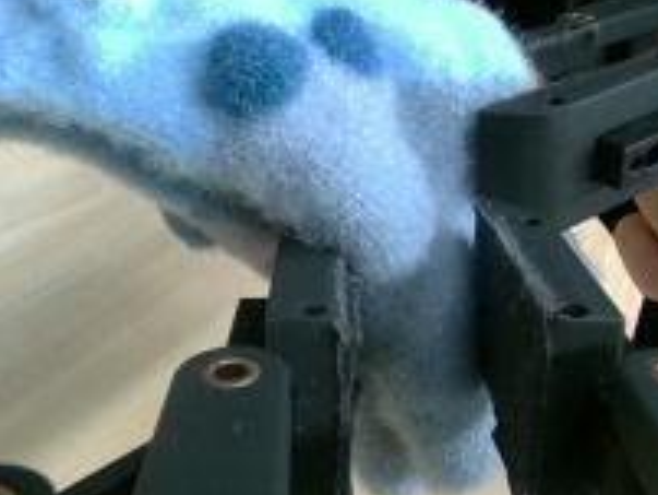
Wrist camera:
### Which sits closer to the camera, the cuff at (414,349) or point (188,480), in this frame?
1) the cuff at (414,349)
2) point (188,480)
2

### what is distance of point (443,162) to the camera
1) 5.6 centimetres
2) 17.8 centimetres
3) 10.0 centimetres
3

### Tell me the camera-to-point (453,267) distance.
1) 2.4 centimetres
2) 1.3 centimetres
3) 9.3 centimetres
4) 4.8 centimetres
3

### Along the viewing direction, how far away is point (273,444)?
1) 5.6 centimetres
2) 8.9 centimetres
1

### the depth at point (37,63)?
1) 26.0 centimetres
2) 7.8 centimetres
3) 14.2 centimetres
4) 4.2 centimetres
2

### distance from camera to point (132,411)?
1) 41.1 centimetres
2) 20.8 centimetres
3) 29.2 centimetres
2

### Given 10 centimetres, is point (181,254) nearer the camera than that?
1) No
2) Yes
1

